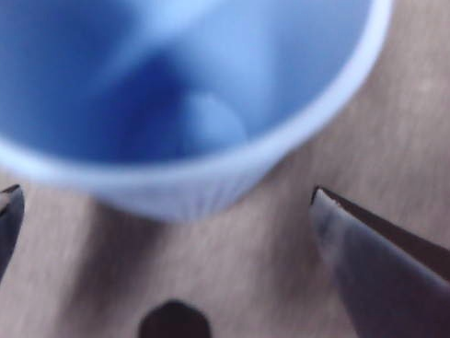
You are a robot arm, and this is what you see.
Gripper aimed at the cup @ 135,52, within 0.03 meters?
no

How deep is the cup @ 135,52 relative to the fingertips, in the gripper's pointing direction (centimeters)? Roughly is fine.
3

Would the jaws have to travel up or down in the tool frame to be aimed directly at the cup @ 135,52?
up

